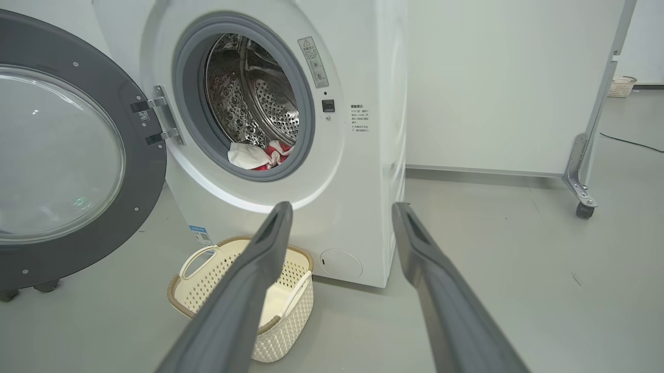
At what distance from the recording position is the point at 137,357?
21.45 inches

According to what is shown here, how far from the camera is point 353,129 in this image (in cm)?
42.3

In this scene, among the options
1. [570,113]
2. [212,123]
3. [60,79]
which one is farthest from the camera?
[570,113]

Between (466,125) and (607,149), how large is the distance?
0.897m

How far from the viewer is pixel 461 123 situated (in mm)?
877

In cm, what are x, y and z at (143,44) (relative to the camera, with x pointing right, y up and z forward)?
(-37.1, 31.7, 48.8)

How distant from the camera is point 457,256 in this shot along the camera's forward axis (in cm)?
70.4

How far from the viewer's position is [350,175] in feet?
1.544

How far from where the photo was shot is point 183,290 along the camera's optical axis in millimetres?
541

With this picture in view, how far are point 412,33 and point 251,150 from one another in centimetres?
62.2

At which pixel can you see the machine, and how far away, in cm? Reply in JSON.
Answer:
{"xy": [343, 206], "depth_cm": 51.3}

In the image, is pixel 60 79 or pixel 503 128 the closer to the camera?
pixel 60 79

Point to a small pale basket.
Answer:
(620, 85)

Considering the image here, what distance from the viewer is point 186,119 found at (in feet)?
1.804

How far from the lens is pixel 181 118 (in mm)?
551

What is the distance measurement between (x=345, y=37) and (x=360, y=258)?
0.425m

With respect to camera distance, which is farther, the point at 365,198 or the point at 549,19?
the point at 549,19

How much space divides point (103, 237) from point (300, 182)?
403 mm

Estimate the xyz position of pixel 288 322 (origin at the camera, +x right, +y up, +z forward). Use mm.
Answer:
(-82, -224, 477)

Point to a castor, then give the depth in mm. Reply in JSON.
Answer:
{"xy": [585, 211], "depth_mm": 756}
